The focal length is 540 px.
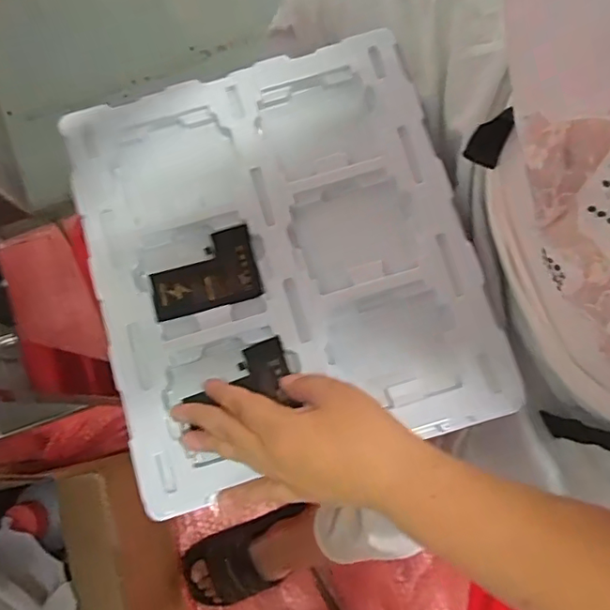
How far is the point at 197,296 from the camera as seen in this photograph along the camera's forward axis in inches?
16.19

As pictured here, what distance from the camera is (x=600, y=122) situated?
0.753ft

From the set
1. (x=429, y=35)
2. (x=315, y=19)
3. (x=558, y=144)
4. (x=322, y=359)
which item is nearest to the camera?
(x=558, y=144)

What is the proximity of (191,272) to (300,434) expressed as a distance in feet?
0.53

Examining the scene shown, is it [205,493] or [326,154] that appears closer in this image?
[205,493]

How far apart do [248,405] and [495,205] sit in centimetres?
22.8

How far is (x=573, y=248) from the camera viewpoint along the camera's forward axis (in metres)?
0.25

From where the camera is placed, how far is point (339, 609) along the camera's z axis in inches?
34.21

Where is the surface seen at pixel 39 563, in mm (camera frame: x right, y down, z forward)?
(-299, 291, 614)

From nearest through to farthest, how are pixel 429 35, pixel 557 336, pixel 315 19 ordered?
pixel 557 336
pixel 429 35
pixel 315 19

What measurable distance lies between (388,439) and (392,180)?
0.21 m

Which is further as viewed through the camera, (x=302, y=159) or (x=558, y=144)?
(x=302, y=159)

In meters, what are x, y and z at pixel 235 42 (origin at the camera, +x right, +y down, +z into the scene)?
(-0.138, -0.516, 1.072)

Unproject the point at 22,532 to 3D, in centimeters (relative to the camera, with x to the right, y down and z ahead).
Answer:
(-32.4, 26.2, 62.6)

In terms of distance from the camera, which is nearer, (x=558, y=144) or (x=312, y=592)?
(x=558, y=144)

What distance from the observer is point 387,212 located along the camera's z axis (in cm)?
42.0

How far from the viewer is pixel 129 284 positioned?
408mm

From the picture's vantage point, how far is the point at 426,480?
0.29 meters

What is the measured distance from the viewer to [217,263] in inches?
16.43

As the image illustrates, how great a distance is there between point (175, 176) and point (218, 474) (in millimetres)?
230

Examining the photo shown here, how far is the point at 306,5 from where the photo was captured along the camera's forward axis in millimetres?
517

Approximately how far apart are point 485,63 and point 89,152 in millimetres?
313

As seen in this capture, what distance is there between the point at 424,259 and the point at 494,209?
0.06 metres
